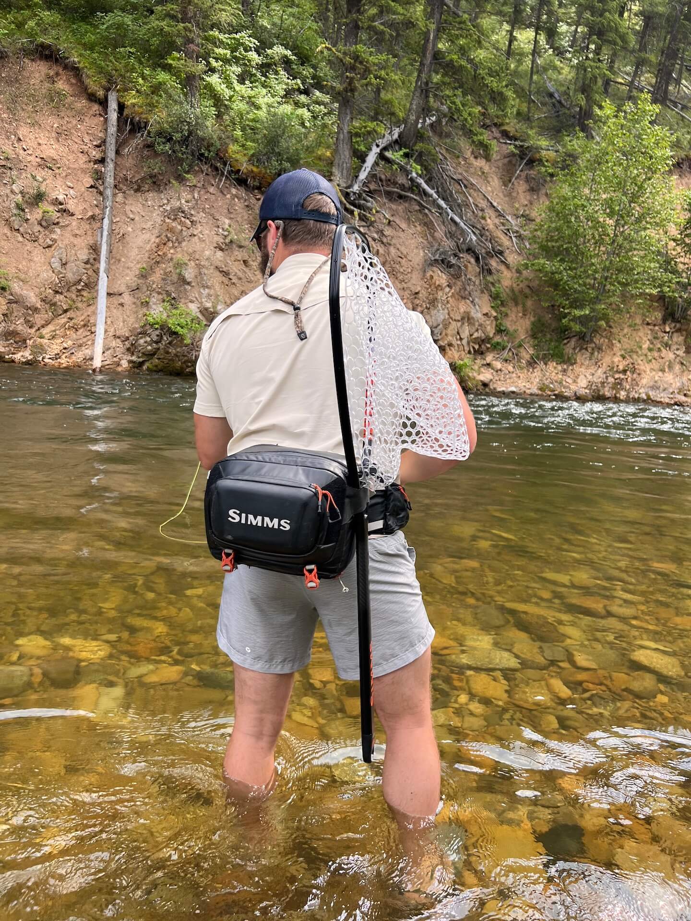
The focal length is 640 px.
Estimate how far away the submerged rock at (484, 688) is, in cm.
350.6
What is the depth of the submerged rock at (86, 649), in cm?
361.9
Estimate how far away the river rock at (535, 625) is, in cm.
420.7
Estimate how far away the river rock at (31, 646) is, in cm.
359.0
